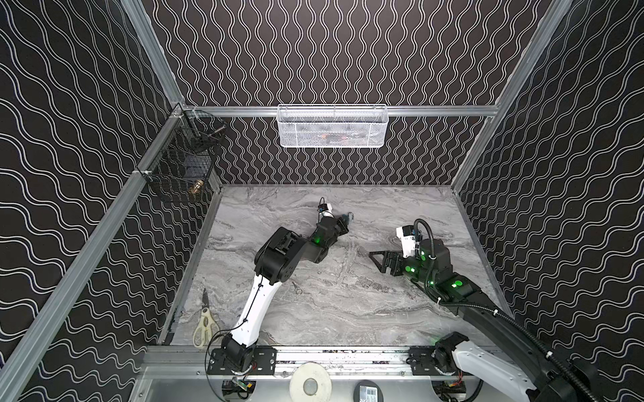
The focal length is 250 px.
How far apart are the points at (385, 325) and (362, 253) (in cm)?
27.6
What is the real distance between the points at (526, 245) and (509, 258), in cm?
10.0
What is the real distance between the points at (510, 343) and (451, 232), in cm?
63.1
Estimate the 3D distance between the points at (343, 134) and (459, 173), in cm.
62.3
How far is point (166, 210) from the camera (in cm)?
87.4
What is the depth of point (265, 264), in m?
0.628
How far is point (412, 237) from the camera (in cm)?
70.5
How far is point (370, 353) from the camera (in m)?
0.789
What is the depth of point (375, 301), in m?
0.881
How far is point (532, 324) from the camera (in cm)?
80.0
